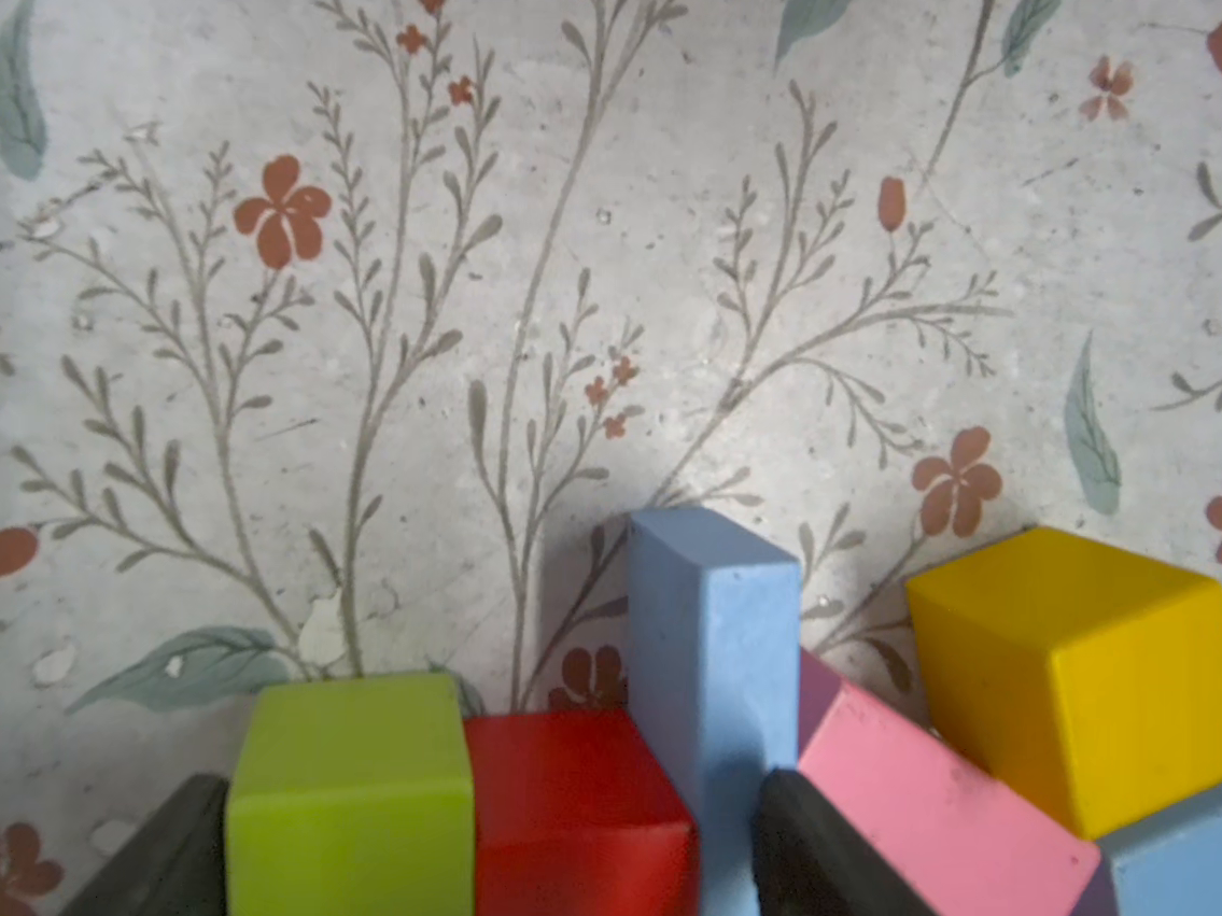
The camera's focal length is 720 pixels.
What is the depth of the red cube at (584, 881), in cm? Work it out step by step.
Real size ≈ 2.8 cm
Edges: (475, 886), (698, 877)
Apparent size = √((698 - 475)² + (886 - 877)²) = 223 px
Distance from the camera = focal length × real size / apparent size = 720 × 2.8 / 223 = 9.0 cm
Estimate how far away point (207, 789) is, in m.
0.08
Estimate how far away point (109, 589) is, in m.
0.10
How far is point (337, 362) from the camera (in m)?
0.10
